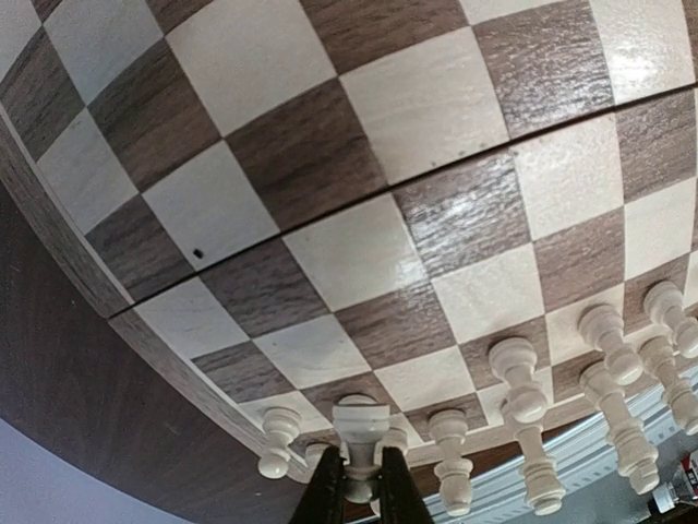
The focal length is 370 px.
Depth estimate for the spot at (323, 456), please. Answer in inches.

3.3

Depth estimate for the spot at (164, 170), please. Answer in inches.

3.3

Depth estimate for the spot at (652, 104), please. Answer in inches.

2.6

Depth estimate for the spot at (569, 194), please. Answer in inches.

3.3

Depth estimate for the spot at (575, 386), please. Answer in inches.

5.2

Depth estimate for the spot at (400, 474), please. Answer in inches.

3.0

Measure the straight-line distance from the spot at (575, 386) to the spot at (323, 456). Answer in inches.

4.4

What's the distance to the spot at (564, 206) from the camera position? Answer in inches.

3.4

